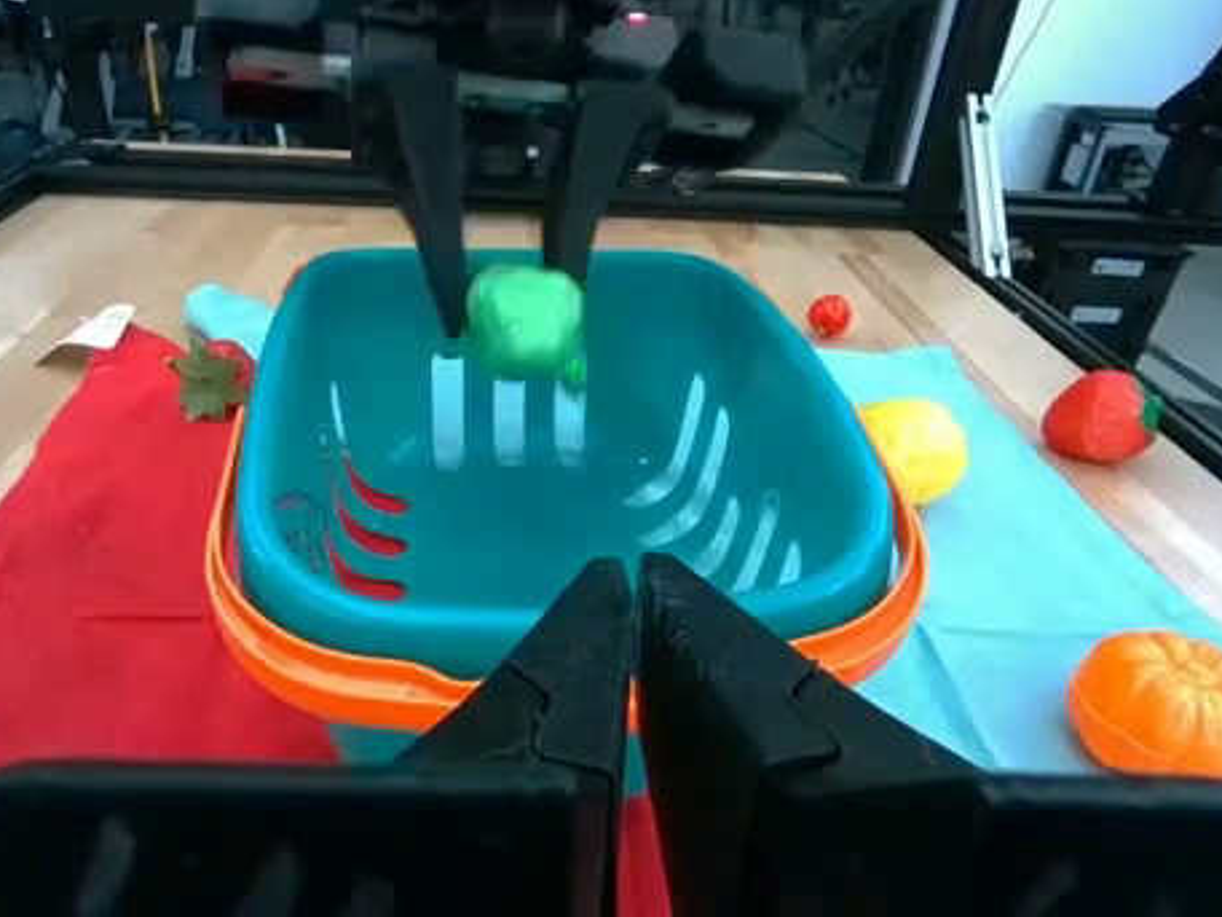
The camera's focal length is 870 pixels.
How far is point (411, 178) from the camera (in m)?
0.249
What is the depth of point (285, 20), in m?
0.248
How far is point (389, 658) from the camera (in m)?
0.170
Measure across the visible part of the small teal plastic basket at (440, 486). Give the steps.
Actual size: about 15.4 cm
Opposite edges: (242, 461), (880, 468)
Size in pixels = sqrt((880 - 242)^2 + (468 - 461)^2) = 638 px
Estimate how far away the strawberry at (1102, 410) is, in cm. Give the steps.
Actual size: about 4.3 cm
Opposite edges: (1093, 459), (1111, 370)
Size in pixels = sqrt((1111 - 1093)^2 + (459 - 370)^2) = 91 px
Distance from the camera = focal length * actual size / size in pixels = 870 * 4.3 / 91 = 41.1 cm
